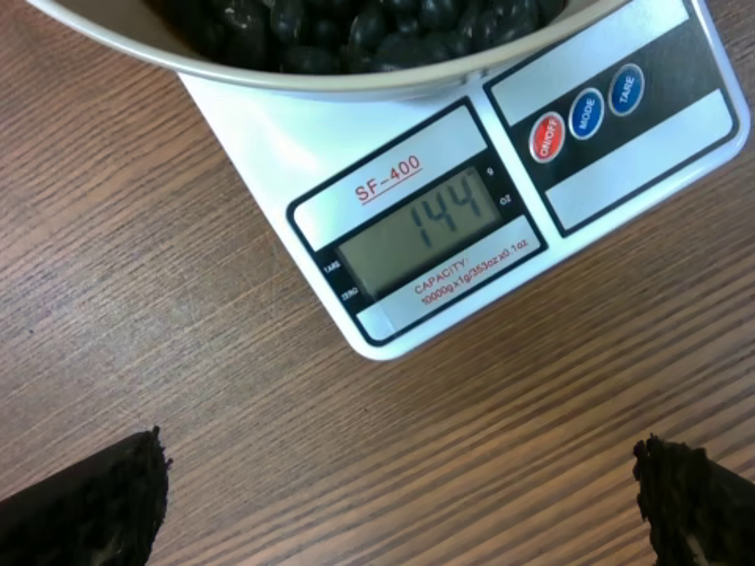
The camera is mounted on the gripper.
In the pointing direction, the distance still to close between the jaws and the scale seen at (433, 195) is 3in.
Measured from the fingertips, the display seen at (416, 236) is 3in away.
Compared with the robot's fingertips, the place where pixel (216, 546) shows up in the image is lower.
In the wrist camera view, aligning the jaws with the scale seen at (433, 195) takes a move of 0in to the right and 1in up.
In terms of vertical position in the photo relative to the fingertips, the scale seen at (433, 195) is further up.
